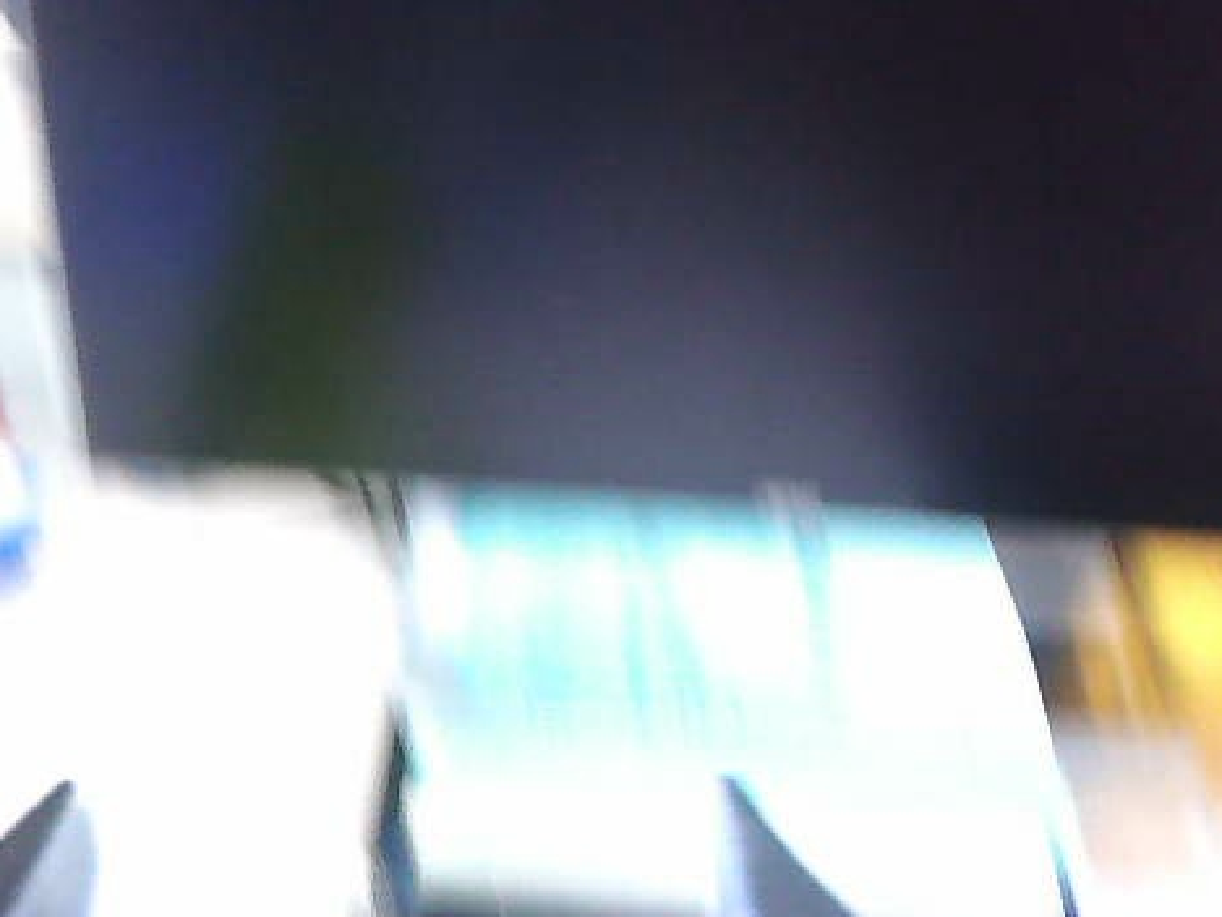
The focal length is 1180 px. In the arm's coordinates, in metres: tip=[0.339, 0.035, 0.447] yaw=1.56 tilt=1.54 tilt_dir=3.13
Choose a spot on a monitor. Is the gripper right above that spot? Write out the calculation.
Monitor: pixel (706, 97)
Spot straight below the gripper: below the picture
Offset right in the picture ~ 0.060 m
Offset up in the picture ~ 0.253 m
Picture right, in the arm's axes = (cos(yaw), sin(yaw)) = (cos(1.56), sin(1.56)) = (0.011, 1.000)
Picture up, in the arm's axes = (-sin(yaw), cos(yaw)) = (-1.000, 0.011)
Move = offset right * picture right + offset up * picture up = 0.060 * (0.011, 1.000) + 0.253 * (-1.000, 0.011) = (-0.252, 0.063) m
New position = tip + move = (0.339, 0.035) + (-0.252, 0.063) = (0.087, 0.098) m
Length of the move = sqrt((-0.252)**2 + 0.063**2) = 0.260 m
Lined up (within 0.02 m)? 0.260 >= 0.02, so no
